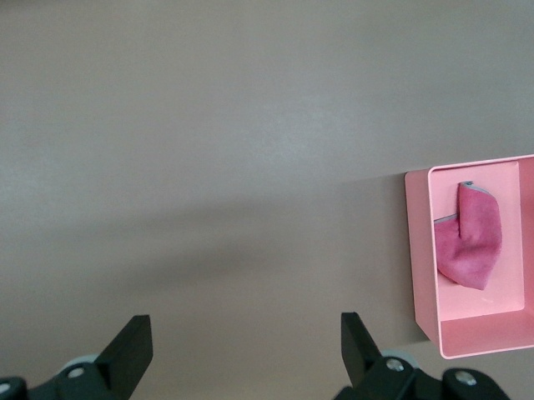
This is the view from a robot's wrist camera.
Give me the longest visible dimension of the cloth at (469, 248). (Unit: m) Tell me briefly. The maximum extent of the cloth at (469, 248) is roughly 0.17 meters.
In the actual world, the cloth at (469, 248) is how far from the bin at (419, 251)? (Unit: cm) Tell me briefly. Between the cloth at (469, 248) and the bin at (419, 251), the distance is 10 centimeters.
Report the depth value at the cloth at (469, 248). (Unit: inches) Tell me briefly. The camera sees the cloth at (469, 248) at a depth of 23 inches.
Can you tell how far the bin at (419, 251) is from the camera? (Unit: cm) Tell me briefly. In this image, the depth of the bin at (419, 251) is roughly 57 centimeters.
